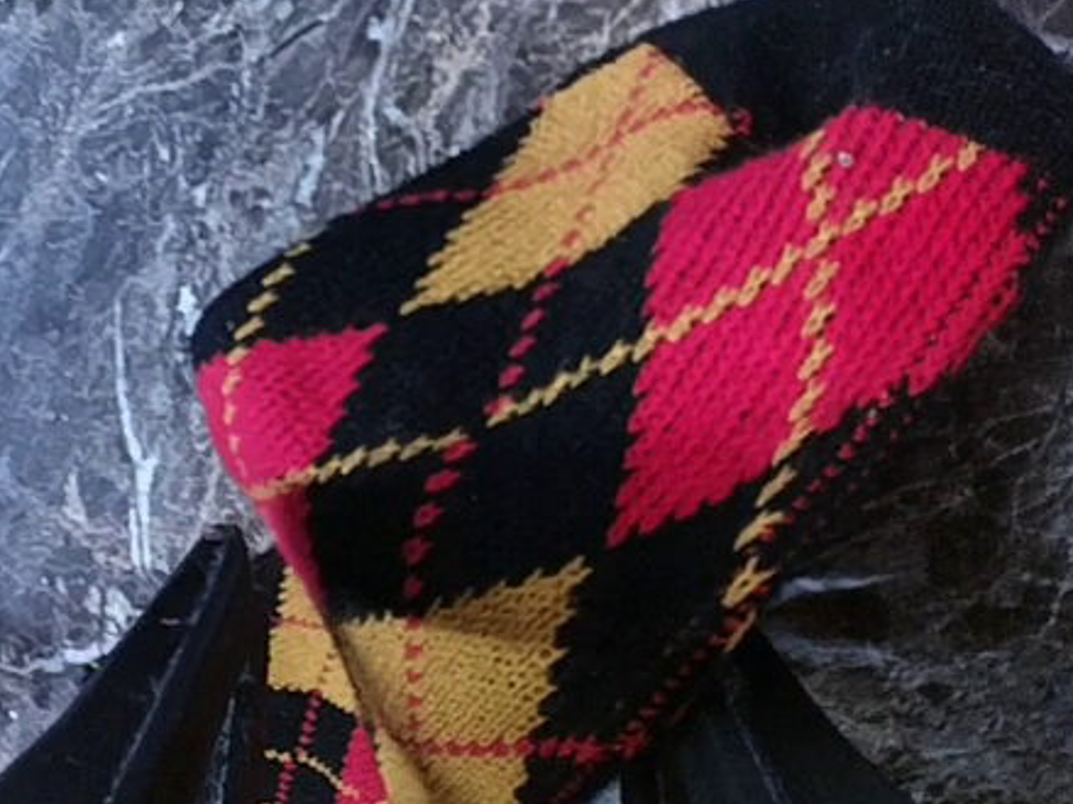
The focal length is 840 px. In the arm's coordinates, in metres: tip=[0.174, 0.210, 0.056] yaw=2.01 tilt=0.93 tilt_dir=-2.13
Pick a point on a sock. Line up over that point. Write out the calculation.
Sock: pixel (656, 331)
Where the gripper would land: (446, 581)
Offset right in the image ≈ 0.021 m
Offset up in the image ≈ 0.024 m
Image right, in the arm's axes = (cos(yaw), sin(yaw)) = (cos(2.01), sin(2.01)) = (-0.425, 0.905)
Image up, in the arm's axes = (-sin(yaw), cos(yaw)) = (-0.905, -0.425)
Move = offset right × image right + offset up × image up = 0.021 × (-0.425, 0.905) + 0.024 × (-0.905, -0.425) = (-0.031, 0.009) m
New position = tip + move = (0.174, 0.210) + (-0.031, 0.009) = (0.143, 0.219) m
Length of the move = √((-0.031)² + 0.009²) = 0.032 m
Lined up before the move (within 0.02 m)? 0.032 ≥ 0.02, so no
